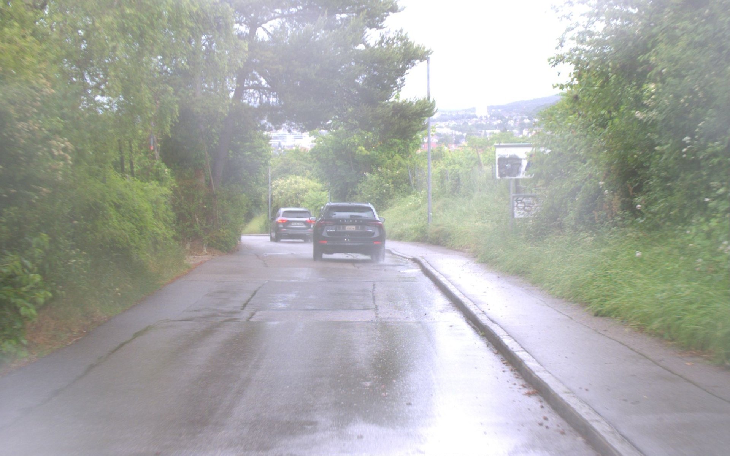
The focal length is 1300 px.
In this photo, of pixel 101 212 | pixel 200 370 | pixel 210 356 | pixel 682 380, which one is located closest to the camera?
pixel 682 380

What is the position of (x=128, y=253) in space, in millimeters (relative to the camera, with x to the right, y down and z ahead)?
(-3634, 463, 20224)

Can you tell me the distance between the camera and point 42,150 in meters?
12.0

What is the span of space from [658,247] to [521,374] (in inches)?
243

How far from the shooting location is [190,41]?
15923 millimetres

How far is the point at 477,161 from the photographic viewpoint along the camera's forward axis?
5737 centimetres

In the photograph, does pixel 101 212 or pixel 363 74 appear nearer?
pixel 101 212

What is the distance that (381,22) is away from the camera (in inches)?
1507

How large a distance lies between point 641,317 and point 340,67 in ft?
78.2

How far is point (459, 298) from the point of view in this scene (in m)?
20.0

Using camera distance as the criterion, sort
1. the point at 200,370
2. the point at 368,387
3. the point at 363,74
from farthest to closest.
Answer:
1. the point at 363,74
2. the point at 200,370
3. the point at 368,387

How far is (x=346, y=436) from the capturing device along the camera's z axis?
8.70m

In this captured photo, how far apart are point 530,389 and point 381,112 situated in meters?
28.0

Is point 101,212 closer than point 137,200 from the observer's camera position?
Yes

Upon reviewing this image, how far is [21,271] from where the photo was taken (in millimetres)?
11706

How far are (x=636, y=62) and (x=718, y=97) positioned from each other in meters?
2.65

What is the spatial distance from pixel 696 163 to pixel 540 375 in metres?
6.66

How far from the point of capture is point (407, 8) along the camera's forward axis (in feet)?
128

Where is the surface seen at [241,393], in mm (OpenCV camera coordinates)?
(-979, 1364, 10506)

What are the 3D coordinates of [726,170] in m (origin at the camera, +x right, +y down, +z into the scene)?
(4.45, -0.64, 15.93)

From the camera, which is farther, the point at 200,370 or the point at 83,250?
the point at 83,250

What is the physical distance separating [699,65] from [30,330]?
27.5ft

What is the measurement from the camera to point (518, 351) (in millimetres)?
12173
